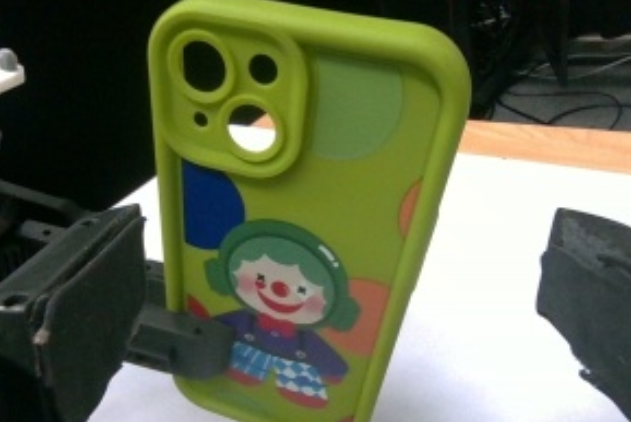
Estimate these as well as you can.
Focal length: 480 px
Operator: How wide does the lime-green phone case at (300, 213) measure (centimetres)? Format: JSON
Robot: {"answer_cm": 7.4}
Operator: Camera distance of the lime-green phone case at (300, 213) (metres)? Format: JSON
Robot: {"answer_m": 0.124}
